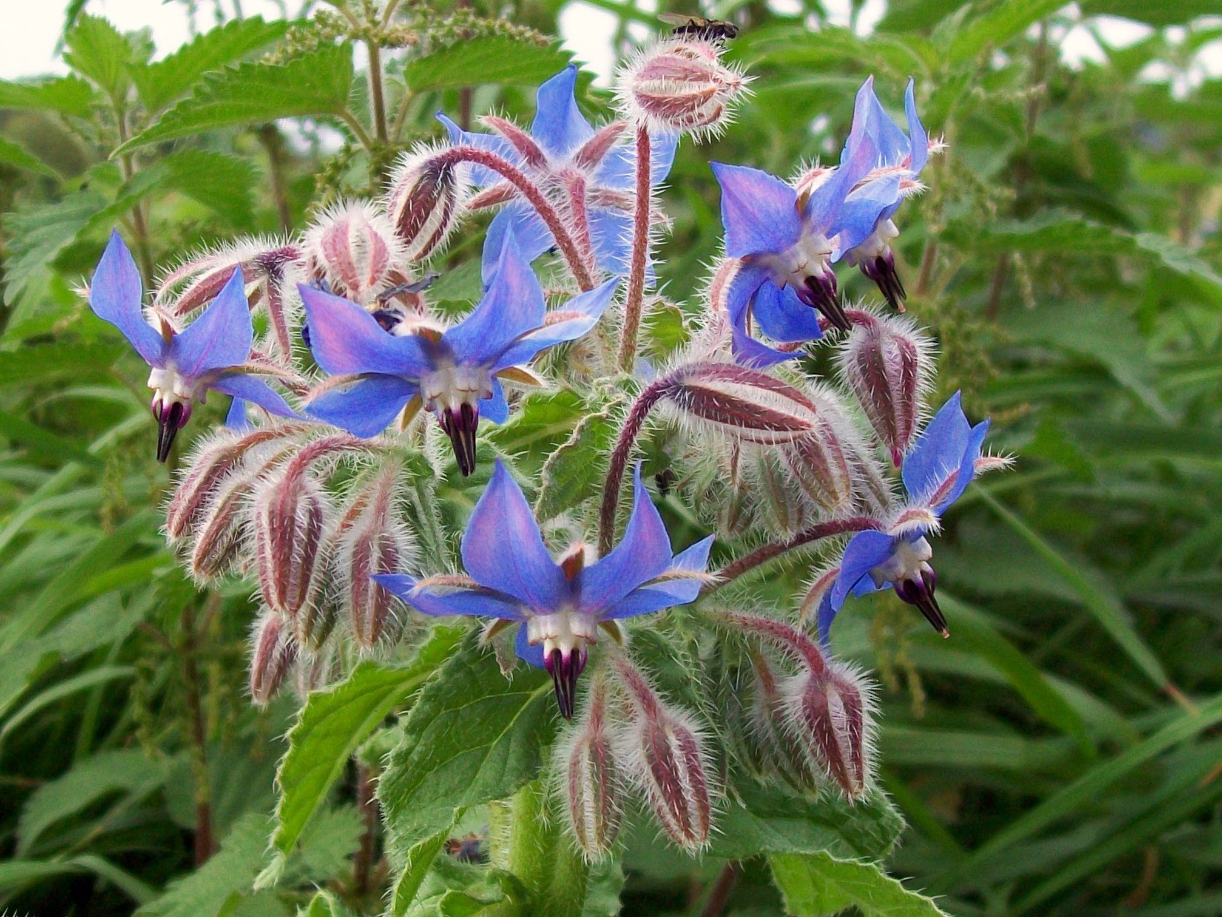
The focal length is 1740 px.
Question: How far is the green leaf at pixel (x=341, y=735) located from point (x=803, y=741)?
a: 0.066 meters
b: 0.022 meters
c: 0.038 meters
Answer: c

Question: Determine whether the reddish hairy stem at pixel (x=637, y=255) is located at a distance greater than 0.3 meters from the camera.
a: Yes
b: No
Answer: b

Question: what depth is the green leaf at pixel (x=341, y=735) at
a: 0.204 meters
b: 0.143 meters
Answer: b

